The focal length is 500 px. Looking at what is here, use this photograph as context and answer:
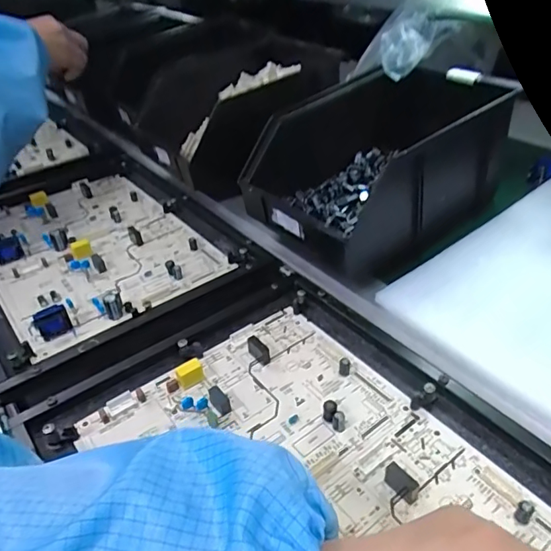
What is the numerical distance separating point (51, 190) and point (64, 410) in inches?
14.77

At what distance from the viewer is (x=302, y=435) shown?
0.340m

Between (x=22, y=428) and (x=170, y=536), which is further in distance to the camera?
(x=22, y=428)

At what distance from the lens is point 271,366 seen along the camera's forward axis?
1.279 ft

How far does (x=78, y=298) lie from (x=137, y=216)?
0.143 m

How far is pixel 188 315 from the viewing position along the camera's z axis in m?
0.431

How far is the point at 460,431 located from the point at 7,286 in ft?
1.396

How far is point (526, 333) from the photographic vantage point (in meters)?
0.371

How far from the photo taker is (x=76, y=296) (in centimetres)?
47.4

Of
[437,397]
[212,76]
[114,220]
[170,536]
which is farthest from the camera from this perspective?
[212,76]

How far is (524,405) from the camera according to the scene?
33.7 centimetres

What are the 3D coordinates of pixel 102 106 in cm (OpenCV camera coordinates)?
(-27.9, -27.3, 81.4)

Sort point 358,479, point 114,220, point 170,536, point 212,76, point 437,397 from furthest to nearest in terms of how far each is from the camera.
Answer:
1. point 212,76
2. point 114,220
3. point 437,397
4. point 358,479
5. point 170,536

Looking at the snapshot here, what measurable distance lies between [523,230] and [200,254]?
311 mm

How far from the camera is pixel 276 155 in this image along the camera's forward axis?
0.502 metres

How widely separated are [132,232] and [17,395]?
21.6 cm

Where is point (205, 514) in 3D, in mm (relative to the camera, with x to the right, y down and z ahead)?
(-28, 95, 200)

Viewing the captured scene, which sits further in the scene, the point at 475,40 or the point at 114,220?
the point at 114,220

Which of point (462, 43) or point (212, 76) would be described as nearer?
point (462, 43)

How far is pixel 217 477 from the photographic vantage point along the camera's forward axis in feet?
0.698

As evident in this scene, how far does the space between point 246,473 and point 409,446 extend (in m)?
0.156

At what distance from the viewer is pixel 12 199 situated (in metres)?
0.617

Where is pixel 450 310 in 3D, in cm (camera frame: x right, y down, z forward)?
(14.0, 2.8, 39.9)
